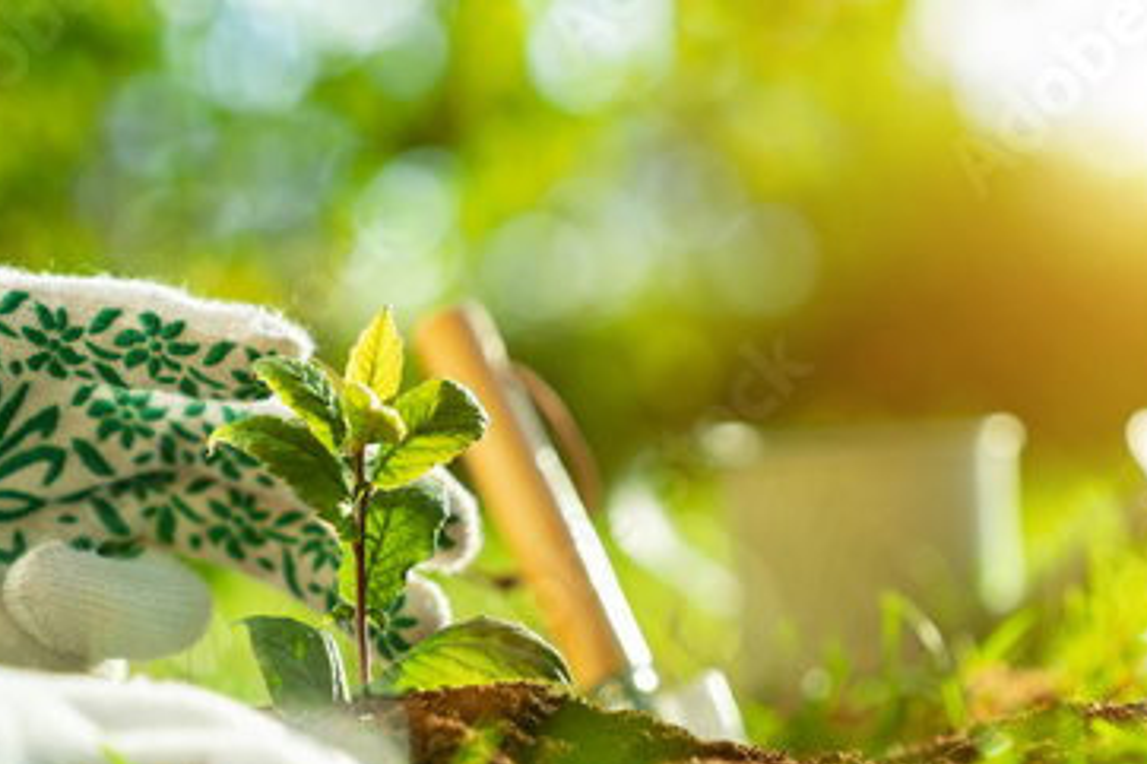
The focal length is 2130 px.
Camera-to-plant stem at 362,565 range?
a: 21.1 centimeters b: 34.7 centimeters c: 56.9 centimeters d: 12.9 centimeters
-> c
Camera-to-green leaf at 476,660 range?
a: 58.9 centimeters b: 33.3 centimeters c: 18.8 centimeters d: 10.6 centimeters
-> a
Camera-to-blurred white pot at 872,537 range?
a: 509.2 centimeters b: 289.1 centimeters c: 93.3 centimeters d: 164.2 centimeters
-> c
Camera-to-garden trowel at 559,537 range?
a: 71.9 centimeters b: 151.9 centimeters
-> a
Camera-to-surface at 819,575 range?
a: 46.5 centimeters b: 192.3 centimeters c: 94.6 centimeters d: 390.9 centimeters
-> c
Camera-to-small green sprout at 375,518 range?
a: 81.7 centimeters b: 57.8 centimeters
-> b
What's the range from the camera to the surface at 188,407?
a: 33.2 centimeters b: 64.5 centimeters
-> b
